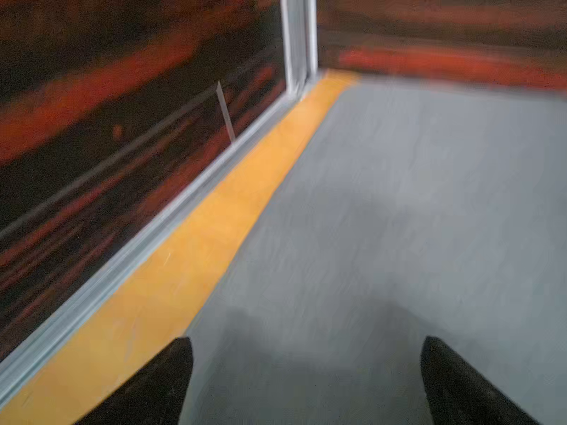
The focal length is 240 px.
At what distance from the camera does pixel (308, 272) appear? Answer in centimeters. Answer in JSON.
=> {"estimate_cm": 16.9}
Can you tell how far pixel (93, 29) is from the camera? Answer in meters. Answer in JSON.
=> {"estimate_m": 0.188}
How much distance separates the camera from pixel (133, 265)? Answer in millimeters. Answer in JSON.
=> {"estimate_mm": 218}
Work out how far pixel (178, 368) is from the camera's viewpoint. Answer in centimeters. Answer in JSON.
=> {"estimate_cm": 9.1}
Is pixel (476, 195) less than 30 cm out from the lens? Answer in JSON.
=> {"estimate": true}
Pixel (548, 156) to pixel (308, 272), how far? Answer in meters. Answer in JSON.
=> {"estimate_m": 0.235}
